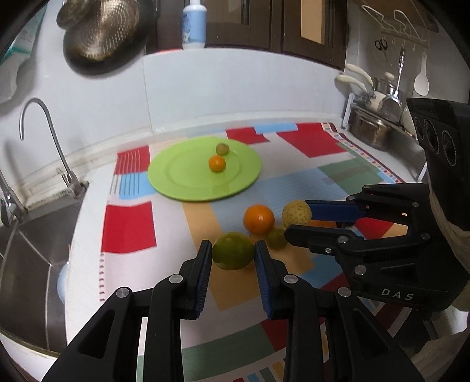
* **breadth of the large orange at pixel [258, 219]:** 39 millimeters.
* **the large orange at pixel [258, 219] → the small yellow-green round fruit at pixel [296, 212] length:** 80 millimeters.
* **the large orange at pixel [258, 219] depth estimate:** 214 millimeters.
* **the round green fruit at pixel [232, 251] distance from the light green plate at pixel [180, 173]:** 252 millimeters.
